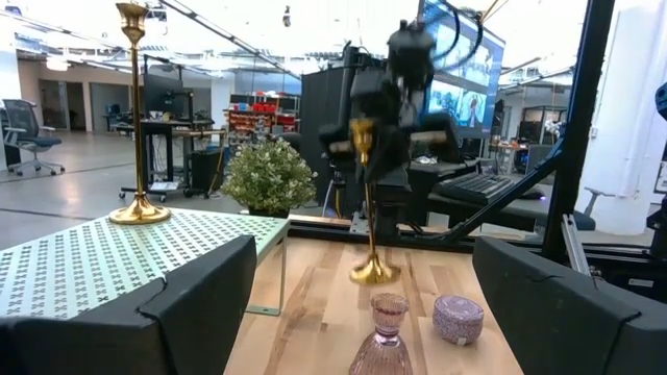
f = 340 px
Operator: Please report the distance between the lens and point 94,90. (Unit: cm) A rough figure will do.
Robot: 472 cm
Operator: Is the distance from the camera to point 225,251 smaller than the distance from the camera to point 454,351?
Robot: yes
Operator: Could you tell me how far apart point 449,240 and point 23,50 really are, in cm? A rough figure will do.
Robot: 616 cm
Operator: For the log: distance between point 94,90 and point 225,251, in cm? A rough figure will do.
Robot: 592 cm
